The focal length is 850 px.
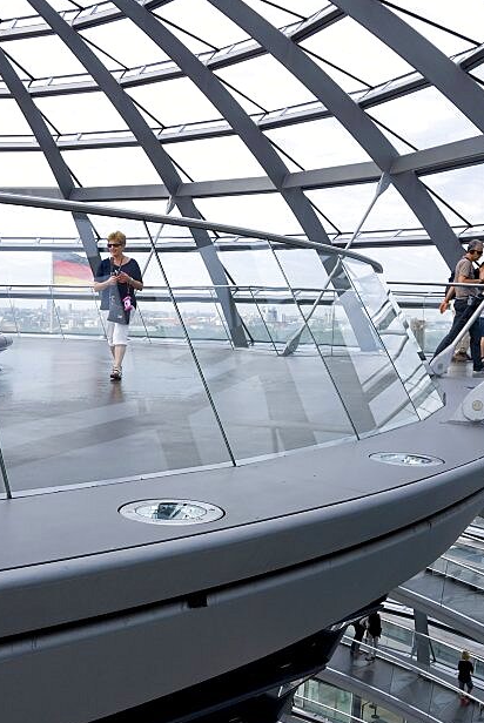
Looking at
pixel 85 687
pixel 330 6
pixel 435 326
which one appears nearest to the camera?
pixel 85 687

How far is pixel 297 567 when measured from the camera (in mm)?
3796

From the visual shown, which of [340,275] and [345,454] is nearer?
[345,454]

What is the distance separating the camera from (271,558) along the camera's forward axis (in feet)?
11.7

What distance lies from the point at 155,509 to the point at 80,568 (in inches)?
33.9

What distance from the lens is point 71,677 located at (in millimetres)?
3068

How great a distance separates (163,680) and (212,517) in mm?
707

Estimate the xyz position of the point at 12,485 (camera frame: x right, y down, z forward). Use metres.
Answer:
(-1.07, 0.58, 3.87)

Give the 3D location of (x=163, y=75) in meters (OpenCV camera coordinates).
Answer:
(-1.99, -7.20, 21.64)

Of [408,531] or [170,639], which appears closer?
[170,639]

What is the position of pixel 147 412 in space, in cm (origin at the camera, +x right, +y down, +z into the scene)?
(-57, 31, 506)

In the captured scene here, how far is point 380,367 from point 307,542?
349 centimetres

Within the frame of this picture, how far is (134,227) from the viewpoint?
5.13 m

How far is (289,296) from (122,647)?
3.71 m

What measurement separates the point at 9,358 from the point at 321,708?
16368 mm

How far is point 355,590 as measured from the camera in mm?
4312

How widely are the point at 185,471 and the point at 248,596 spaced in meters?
1.15

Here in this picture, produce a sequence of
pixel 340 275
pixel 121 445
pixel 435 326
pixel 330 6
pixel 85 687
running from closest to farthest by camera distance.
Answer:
pixel 85 687 → pixel 121 445 → pixel 340 275 → pixel 435 326 → pixel 330 6

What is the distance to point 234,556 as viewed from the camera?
11.1 ft

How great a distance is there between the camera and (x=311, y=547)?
376cm

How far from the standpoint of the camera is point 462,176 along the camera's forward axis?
20275 mm

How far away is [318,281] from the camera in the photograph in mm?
6826

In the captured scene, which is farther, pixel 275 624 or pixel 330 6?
pixel 330 6
